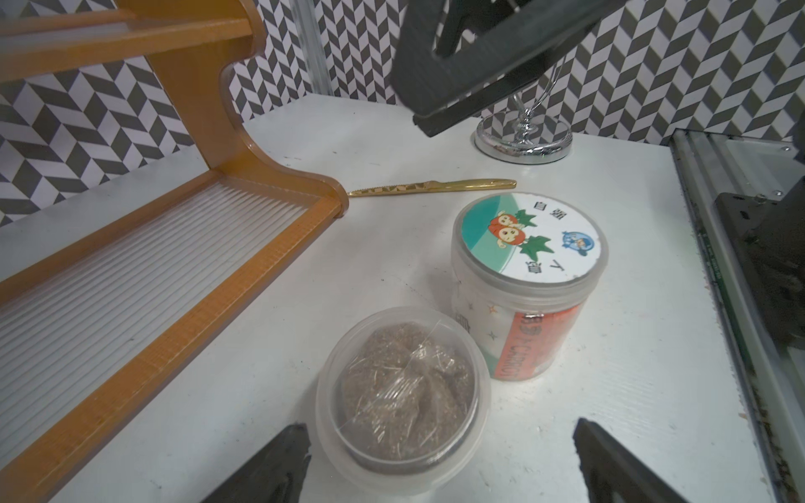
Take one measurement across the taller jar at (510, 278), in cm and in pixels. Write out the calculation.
Physical size: about 7.7 cm
Opposite edges: (451, 244), (577, 317)
Size in the image = sqrt((577 - 451)^2 + (317 - 244)^2) = 146 px
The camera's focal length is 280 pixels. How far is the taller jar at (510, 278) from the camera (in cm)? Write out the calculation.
Depth = focal length * physical size / size in the image = 280 * 7.7 / 146 = 14.8 cm
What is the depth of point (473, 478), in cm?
15.3
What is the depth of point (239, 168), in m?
0.35
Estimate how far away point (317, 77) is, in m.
0.63
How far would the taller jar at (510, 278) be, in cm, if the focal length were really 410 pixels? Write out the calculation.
Depth = focal length * physical size / size in the image = 410 * 7.7 / 146 = 21.6 cm
